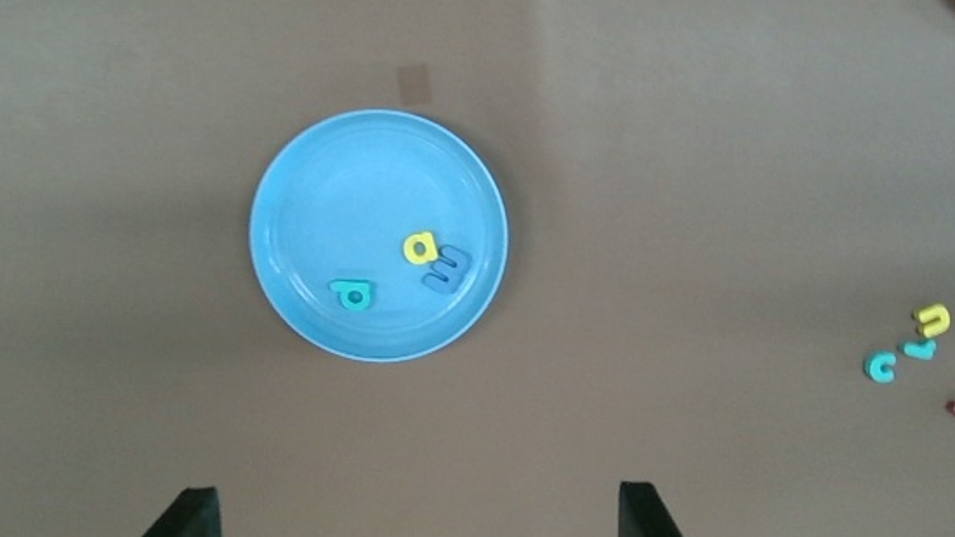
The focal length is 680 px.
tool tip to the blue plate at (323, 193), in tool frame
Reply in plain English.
That's 102 millimetres to the left, 68 millimetres up and 375 millimetres forward.
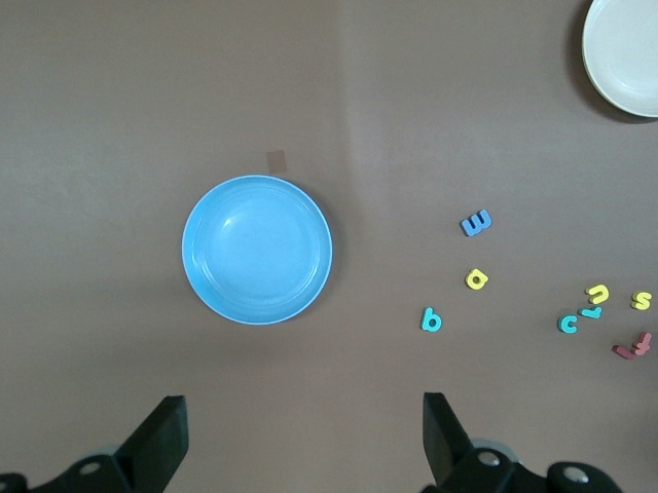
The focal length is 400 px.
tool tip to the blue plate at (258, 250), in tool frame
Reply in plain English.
That's 91 millimetres to the left, 30 millimetres up and 383 millimetres forward.
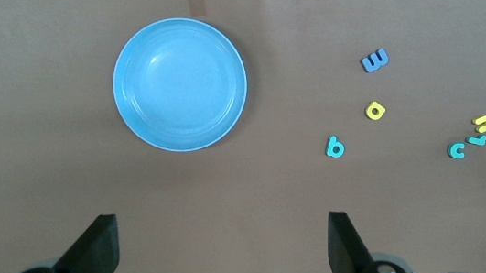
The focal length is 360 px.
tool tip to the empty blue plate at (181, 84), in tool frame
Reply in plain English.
That's 91 millimetres to the left, 30 millimetres up and 383 millimetres forward.
